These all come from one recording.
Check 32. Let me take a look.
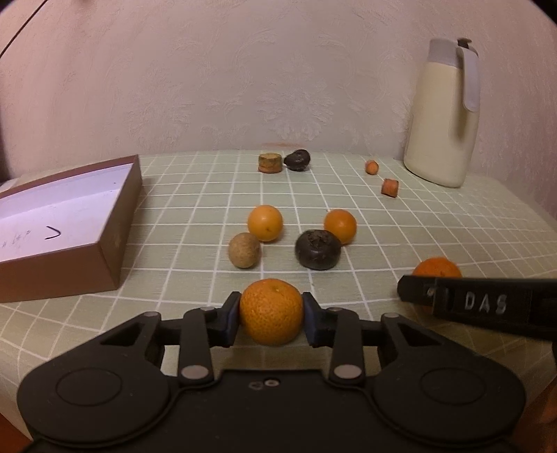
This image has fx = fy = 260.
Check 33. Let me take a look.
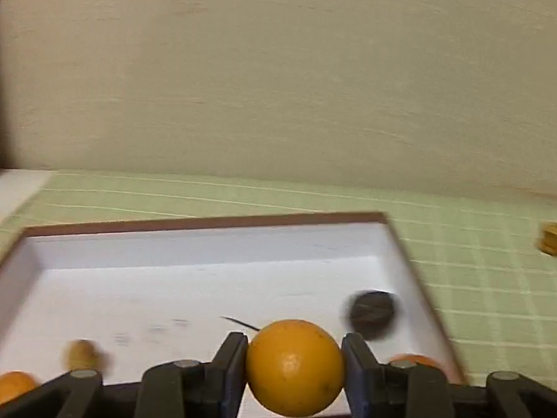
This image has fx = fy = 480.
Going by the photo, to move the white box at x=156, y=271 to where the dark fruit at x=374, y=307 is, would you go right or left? right
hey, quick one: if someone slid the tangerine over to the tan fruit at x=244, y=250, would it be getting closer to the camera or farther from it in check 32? farther
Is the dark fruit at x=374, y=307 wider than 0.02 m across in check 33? yes
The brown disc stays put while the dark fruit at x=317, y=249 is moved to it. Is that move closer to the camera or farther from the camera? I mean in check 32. farther
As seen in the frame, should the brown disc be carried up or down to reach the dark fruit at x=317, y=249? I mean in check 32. down
